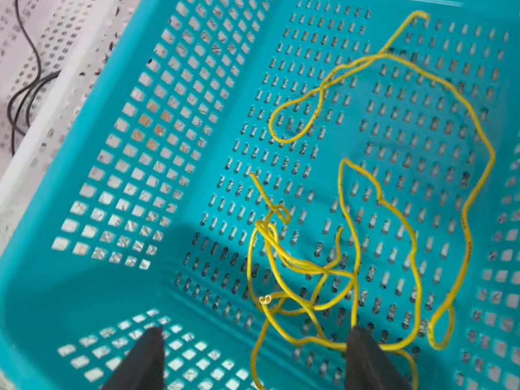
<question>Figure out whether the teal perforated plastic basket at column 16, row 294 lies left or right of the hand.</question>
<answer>left</answer>
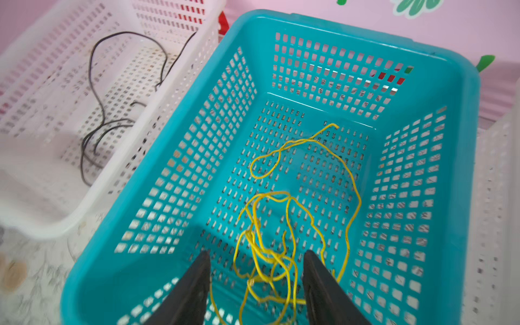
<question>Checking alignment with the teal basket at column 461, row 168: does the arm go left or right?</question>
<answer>right</answer>
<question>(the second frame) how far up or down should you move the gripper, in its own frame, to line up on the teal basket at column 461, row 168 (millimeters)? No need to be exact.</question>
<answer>up: 16</answer>
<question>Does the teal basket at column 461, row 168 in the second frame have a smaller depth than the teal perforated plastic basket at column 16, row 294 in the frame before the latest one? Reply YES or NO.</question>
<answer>YES</answer>
